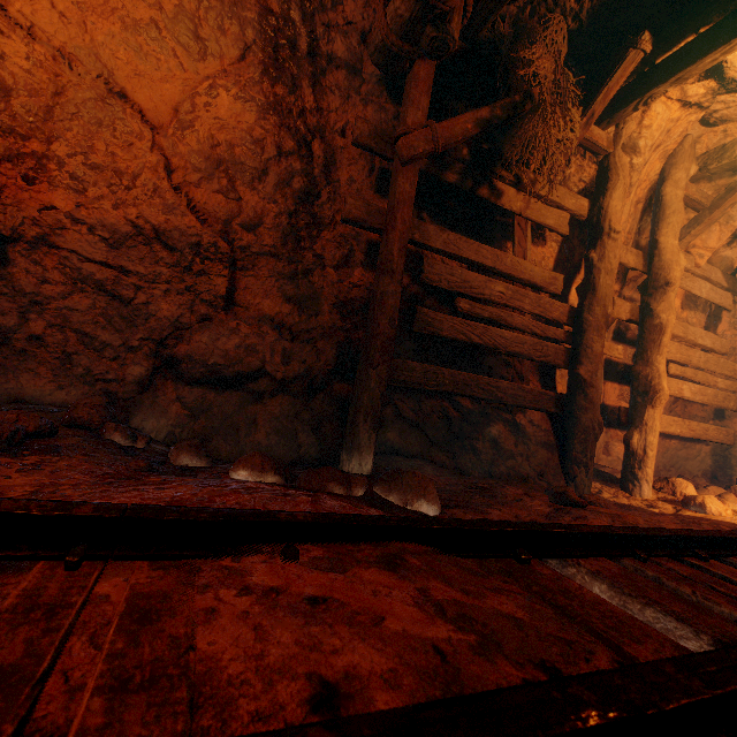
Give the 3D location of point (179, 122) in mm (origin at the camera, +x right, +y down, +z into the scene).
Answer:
(-1578, -2048, 3070)

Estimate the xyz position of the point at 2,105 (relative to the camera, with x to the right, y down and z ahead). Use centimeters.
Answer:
(-263, -189, 265)

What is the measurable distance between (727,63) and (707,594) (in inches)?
198

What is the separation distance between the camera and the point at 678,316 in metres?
5.68

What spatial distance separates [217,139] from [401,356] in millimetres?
2631

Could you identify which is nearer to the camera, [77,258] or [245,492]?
[245,492]

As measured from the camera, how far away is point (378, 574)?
997mm

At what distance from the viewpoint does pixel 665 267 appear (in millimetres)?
4555

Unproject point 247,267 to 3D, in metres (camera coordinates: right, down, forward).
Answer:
(-1.08, -0.90, 3.27)

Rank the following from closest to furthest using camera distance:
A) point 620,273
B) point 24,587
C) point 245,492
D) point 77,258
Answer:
point 24,587 → point 245,492 → point 77,258 → point 620,273

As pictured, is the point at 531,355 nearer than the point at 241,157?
No

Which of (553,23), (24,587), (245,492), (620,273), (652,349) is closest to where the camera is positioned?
(24,587)

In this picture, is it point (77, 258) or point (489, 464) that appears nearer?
point (77, 258)

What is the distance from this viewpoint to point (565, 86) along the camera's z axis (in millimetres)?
3426

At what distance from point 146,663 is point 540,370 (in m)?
4.62

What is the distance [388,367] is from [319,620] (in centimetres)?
246

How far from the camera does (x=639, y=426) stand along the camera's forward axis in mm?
4477

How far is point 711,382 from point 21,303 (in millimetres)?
8216

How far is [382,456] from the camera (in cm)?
388

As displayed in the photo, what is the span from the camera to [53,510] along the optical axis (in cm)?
86

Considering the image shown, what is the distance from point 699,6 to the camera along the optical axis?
121 inches

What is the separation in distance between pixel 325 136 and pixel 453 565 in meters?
3.84

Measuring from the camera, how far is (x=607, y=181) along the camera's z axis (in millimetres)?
4227
